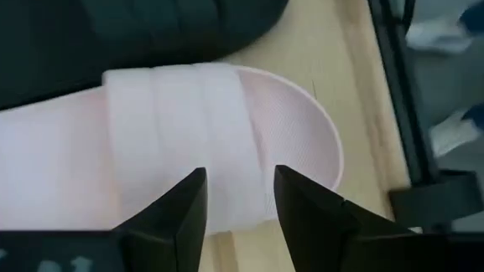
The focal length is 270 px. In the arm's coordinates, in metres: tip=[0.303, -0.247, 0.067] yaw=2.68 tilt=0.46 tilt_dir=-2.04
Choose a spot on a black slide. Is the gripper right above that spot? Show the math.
Black slide: at (42, 32)
Going straight down, the gripper lands at: (237, 175)
Offset right in the picture ≈ -0.124 m
Offset up in the picture ≈ 0.092 m
Picture right, in the arm's axes = (cos(yaw), sin(yaw)) = (cos(2.68), sin(2.68)) = (-0.895, 0.445)
Picture up, in the arm's axes = (-sin(yaw), cos(yaw)) = (-0.445, -0.895)
Move = offset right * picture right + offset up * picture up = -0.124 * (-0.895, 0.445) + 0.092 * (-0.445, -0.895) = (0.070, -0.138) m
Target = tip + move = (0.303, -0.247) + (0.070, -0.138) = (0.373, -0.385) m
Length of the move = sqrt(0.070^2 + (-0.138)^2) = 0.155 m
Lined up (within 0.02 m)? 0.155 >= 0.02, so no
